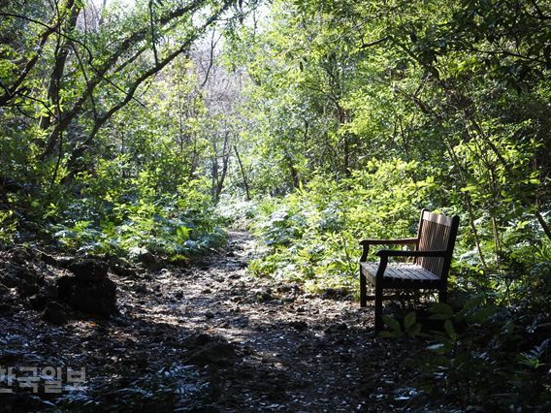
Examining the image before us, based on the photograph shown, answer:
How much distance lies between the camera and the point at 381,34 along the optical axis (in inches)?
266

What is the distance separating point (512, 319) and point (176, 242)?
24.3 ft

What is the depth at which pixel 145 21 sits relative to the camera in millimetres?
11362

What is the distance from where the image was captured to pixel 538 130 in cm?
851

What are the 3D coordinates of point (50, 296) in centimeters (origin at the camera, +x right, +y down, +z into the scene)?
(-226, 91, 521)

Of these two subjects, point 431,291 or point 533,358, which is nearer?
point 533,358

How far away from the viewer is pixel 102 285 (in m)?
5.43

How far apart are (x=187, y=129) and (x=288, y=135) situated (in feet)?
14.6

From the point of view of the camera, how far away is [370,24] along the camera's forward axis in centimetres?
683

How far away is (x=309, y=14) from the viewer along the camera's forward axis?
7264 millimetres

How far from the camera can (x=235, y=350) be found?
184 inches

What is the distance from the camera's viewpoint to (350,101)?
12574 mm

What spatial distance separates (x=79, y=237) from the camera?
8553mm

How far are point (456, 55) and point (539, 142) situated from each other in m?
3.17

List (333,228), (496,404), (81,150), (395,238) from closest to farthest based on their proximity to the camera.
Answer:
(496,404), (395,238), (333,228), (81,150)

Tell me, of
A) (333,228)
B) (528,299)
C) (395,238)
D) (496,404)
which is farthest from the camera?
(333,228)

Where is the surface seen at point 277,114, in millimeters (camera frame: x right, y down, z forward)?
(82, -3085, 17281)

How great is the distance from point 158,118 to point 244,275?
33.2ft

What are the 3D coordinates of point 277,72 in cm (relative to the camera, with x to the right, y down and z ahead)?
(7, -376, 1438)

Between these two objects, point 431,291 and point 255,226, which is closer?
point 431,291

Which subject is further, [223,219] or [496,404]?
[223,219]

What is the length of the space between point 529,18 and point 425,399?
132 inches

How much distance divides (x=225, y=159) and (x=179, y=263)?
20686 millimetres
